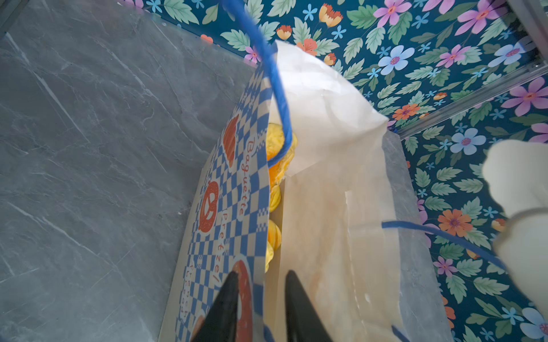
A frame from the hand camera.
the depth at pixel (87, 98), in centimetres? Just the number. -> 32.9
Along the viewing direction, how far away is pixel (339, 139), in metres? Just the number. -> 0.234
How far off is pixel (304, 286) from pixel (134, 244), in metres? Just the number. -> 0.257
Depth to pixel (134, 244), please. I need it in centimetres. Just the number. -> 29.3
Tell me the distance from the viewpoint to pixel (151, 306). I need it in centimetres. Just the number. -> 27.9
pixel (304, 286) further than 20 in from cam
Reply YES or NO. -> NO
